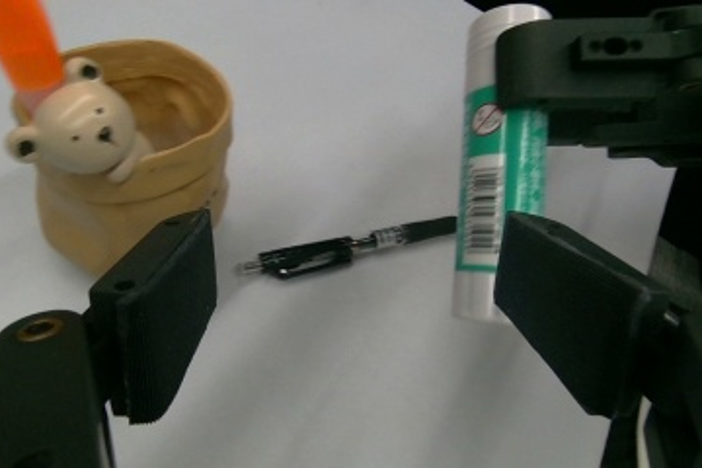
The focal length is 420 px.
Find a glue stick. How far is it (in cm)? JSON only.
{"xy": [506, 131], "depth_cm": 12.5}
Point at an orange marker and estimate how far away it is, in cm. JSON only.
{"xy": [24, 24], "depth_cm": 12.0}
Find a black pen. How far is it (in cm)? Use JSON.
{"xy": [291, 262], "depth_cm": 21.8}
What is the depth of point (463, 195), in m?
0.13
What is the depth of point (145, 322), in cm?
7.2
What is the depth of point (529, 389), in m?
0.22
